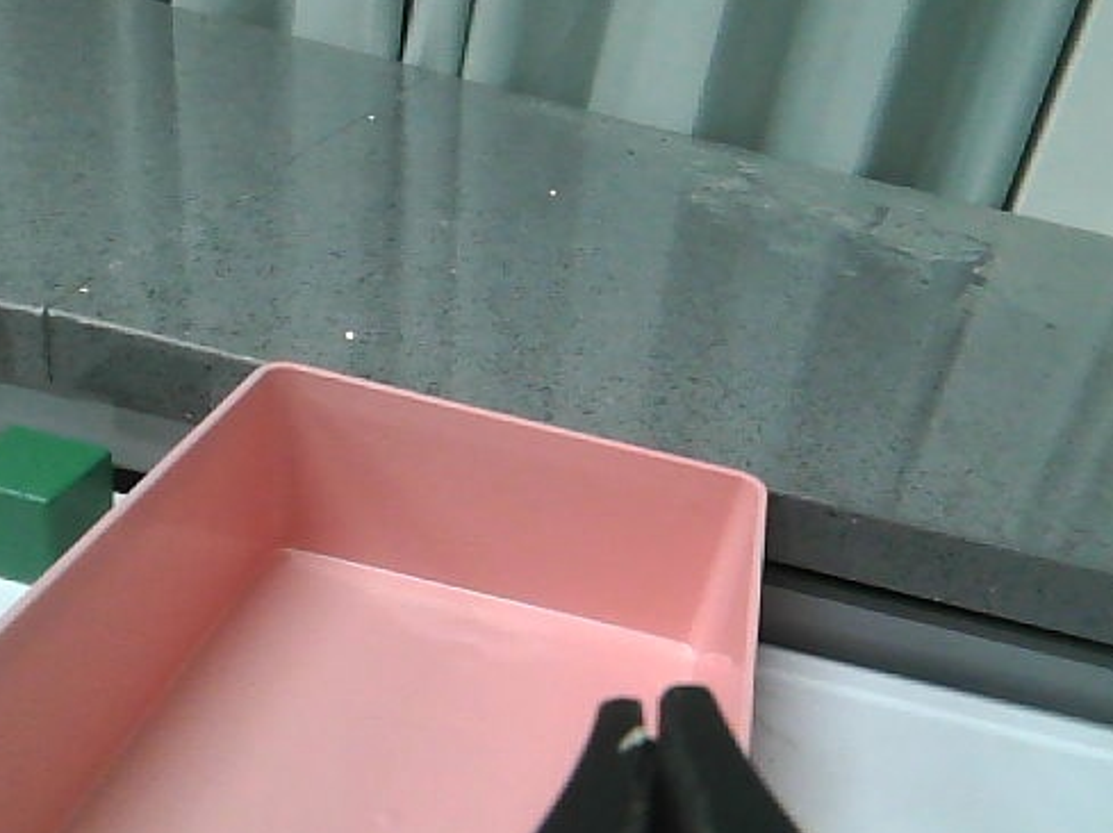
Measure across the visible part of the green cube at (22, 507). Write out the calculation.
Real size ~ 6.7 cm
Endpoints: (5, 577), (41, 433)
Apparent size = sqrt((41 - 5)**2 + (577 - 433)**2) = 148 px
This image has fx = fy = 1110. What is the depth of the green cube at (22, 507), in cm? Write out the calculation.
Distance from the camera = focal length * real size / apparent size = 1110 * 6.7 / 148 = 50.2 cm
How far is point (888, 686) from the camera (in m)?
0.577
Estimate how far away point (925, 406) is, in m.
0.659
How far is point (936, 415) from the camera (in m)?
0.649
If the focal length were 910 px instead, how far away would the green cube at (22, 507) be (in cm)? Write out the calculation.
Distance from the camera = focal length * real size / apparent size = 910 * 6.7 / 148 = 41.2 cm
